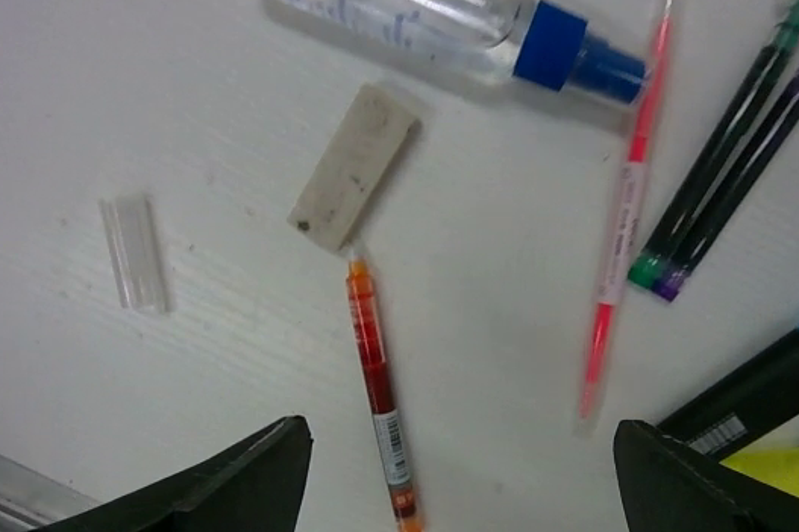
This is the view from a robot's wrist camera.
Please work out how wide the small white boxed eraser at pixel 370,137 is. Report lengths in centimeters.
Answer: 2.1 centimeters or so.
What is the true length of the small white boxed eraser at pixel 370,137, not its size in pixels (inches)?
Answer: Looks like 2.1 inches.
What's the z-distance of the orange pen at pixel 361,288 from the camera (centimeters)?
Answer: That's 21.6 centimeters.
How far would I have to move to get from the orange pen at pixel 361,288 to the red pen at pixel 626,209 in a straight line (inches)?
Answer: My estimate is 3.8 inches.
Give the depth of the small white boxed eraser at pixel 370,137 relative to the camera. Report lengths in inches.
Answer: Looks like 7.7 inches.
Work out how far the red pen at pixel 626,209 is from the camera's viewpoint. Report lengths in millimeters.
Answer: It's 203 millimeters away.
